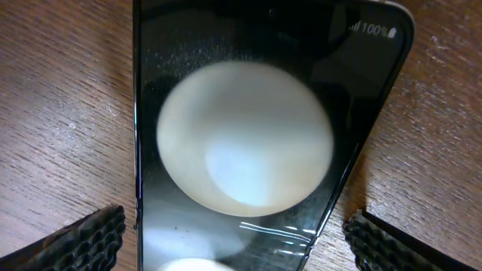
Is the phone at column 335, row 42 within 4 cm of the gripper's line of approach? (Y/N) -> N
How far into the scene is the phone, counting from the camera? A rough figure will do. -> About 7 cm
